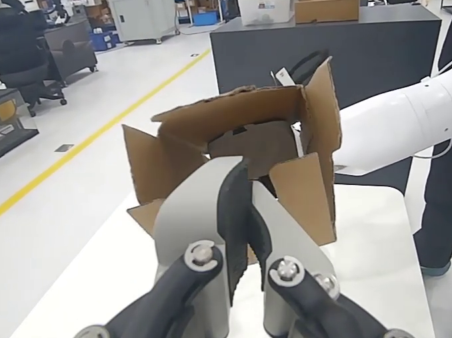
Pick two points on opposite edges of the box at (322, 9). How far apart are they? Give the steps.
Real size ≈ 20.9 cm
Endpoints: (294, 11), (359, 8)
Apparent size = √((359 - 294)² + (11 - 8)²) = 65 px
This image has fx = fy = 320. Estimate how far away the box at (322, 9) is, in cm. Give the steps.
Distance = focal length × real size / apparent size = 320 × 20.9 / 65 = 102.9 cm
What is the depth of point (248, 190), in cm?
12.6
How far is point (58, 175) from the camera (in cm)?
217.0
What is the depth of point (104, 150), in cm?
241.5
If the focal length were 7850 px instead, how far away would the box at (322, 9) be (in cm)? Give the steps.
Distance = focal length × real size / apparent size = 7850 × 20.9 / 65 = 2524.1 cm
